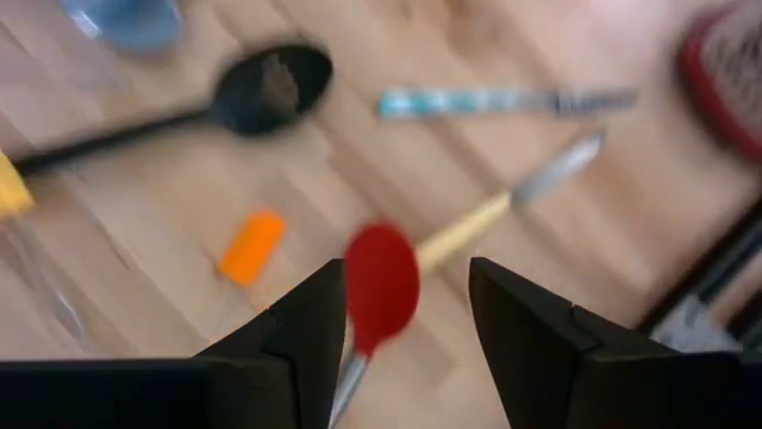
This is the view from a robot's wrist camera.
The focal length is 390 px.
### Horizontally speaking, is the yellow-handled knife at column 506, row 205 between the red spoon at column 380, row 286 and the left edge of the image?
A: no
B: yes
A: no

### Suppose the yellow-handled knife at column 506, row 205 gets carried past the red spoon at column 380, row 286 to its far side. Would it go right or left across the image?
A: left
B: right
A: left

